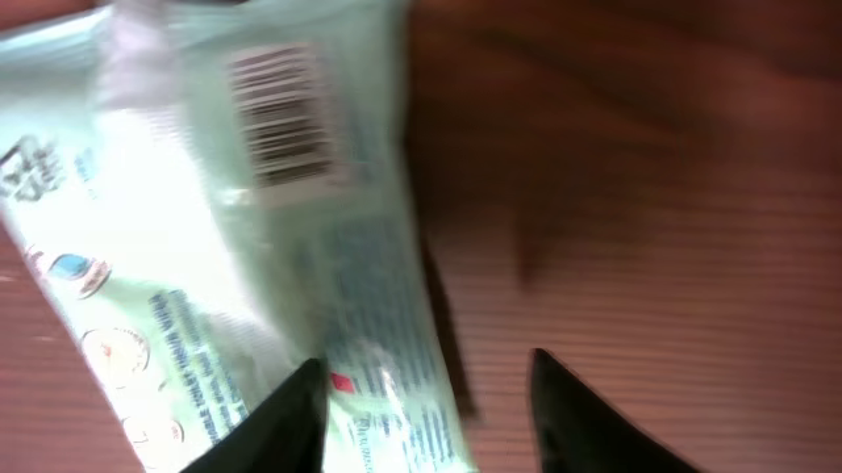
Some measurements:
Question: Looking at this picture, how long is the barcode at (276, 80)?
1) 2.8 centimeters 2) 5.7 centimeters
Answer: 1)

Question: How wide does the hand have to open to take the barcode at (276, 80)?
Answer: 1.7 centimeters

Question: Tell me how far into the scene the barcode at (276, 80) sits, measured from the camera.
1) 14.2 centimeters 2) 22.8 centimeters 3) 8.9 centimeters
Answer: 3)

